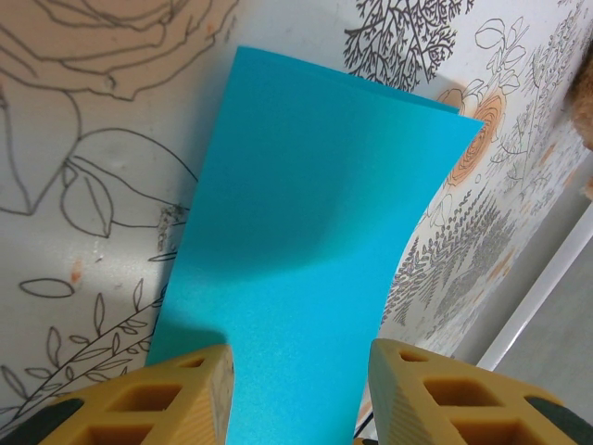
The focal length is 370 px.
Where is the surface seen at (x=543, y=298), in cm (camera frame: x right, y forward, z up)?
(41.0, 59.0, -12.3)

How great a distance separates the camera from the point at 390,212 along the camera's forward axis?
0.108 m

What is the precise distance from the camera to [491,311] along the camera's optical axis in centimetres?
64.4

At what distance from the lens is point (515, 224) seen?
0.349m

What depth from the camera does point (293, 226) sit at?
0.270 feet

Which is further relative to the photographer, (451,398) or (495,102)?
(495,102)

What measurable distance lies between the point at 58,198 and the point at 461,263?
0.262 m

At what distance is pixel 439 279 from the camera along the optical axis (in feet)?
0.772

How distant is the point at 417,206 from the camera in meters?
0.117

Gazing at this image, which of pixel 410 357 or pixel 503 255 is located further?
pixel 503 255

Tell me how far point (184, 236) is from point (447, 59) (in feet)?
0.276

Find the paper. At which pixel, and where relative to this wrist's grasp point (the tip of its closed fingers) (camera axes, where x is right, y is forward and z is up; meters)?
[315,233], offset (0.004, -0.004, 0.032)

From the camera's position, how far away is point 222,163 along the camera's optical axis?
62mm

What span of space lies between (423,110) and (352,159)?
0.081ft

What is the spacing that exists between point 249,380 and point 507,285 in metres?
0.644

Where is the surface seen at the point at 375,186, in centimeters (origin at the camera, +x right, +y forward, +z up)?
(2.2, 9.5, 0.9)

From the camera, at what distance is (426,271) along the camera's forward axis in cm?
20.0

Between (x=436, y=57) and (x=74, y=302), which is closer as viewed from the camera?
(x=74, y=302)
